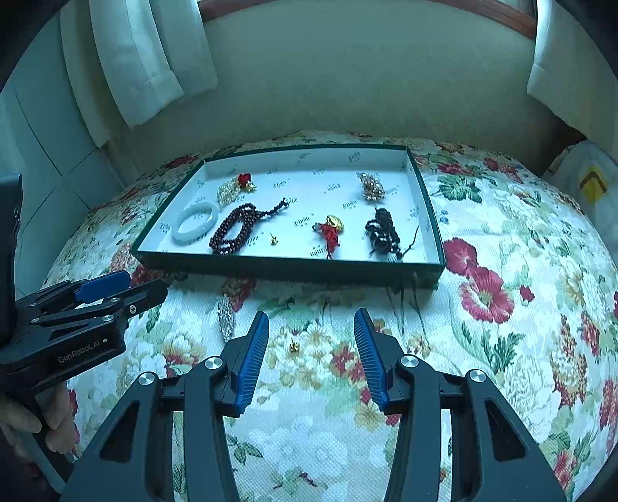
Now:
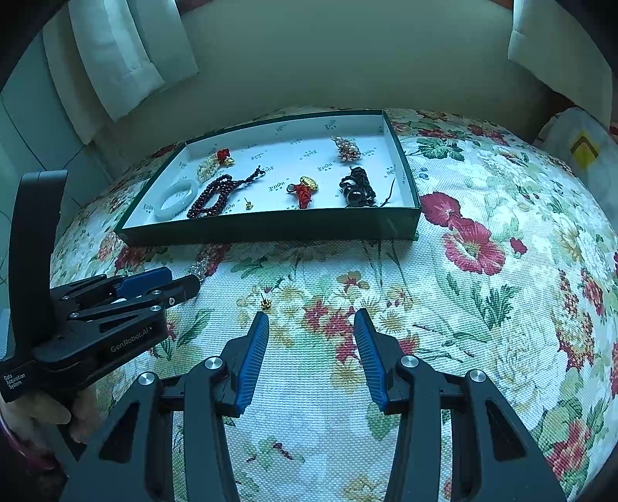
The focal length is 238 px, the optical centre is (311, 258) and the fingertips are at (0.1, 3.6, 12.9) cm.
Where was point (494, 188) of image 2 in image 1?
[508, 233]
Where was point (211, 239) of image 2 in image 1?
[235, 272]
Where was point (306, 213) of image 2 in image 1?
[336, 263]
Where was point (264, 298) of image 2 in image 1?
[292, 341]
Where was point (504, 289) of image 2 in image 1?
[511, 337]
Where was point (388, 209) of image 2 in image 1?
[415, 264]
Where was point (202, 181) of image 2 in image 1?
[223, 206]
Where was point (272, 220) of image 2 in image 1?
[300, 263]
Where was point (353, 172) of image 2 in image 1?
[378, 214]
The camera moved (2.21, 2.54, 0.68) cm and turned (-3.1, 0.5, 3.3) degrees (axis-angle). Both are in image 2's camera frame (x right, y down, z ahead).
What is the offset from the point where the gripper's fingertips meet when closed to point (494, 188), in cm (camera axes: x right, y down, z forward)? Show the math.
In image 1: (508, 233)
Lens distortion: too large to triangulate
Depth ≈ 20.4 cm
Right of the camera ≈ 21.0 cm
Down from the camera ≈ -8.1 cm
Offset = (right, down, depth) − fingertips = (21.0, -8.1, 20.4) − (0.1, 3.6, 12.9) = (20.9, -11.7, 7.5) cm
Is that point where the fingertips would close? no
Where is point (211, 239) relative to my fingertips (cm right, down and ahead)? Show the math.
In image 1: (235, 272)
Lens distortion: too large to triangulate
Depth ≈ 21.0 cm
Right of the camera ≈ -9.4 cm
Down from the camera ≈ -1.8 cm
Offset = (right, down, depth) − fingertips = (-9.4, -1.8, 21.0) − (0.1, 3.6, 12.9) = (-9.5, -5.4, 8.1) cm
Is that point where the fingertips would close? no
